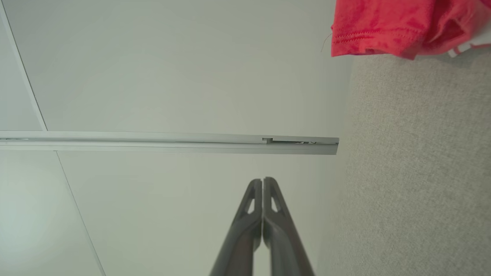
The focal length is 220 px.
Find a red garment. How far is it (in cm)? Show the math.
Pixel: (406, 23)
Edges: (333, 24), (484, 24)
Size in pixels = 484 − 333 = 151 px
True size ≈ 11.0 cm
Distance = focal length × true size ÷ size in pixels = 220 × 11.0 ÷ 151 = 16.0 cm
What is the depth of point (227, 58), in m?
0.62
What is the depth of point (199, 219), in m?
0.84
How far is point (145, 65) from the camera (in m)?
0.65
